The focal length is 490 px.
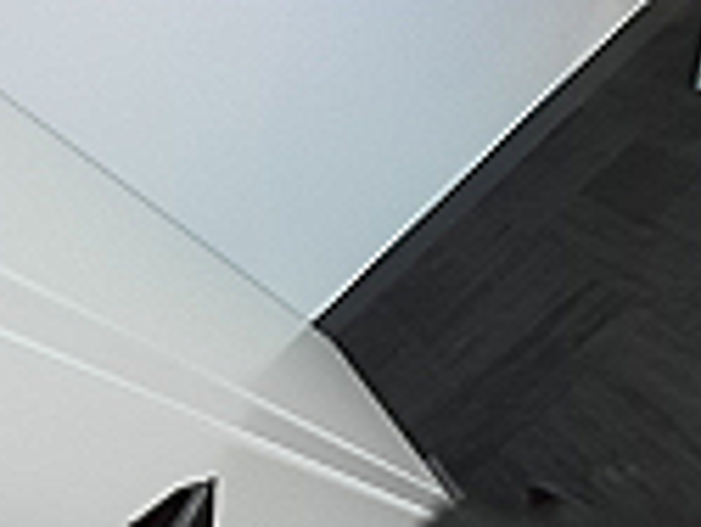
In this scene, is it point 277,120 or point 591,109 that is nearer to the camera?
point 277,120

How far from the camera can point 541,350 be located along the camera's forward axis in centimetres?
108.8

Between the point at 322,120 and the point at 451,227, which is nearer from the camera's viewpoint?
the point at 322,120

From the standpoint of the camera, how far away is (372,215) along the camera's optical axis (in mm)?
1229

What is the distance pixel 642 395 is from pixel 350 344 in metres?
0.66

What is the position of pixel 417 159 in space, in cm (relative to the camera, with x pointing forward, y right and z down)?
(121.3, 15.9, -25.1)

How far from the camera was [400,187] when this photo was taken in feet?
4.04

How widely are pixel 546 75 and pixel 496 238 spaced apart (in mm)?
425

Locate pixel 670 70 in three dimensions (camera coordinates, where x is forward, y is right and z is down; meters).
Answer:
(1.279, 0.769, -0.469)

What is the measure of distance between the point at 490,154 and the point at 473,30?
0.33 metres

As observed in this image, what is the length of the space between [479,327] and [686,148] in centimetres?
59.0

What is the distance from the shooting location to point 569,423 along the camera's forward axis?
99.2cm

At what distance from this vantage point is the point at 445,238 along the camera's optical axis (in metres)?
1.37

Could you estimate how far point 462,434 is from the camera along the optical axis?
3.543ft

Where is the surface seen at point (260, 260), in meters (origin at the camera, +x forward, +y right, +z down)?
(1.126, -0.210, -0.007)

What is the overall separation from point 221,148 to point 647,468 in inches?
37.85

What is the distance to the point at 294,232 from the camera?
1135 millimetres

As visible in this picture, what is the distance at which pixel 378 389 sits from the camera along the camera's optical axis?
1237 millimetres

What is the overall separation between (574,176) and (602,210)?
4.93 inches

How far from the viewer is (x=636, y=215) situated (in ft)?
3.73

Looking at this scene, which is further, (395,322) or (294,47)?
(395,322)
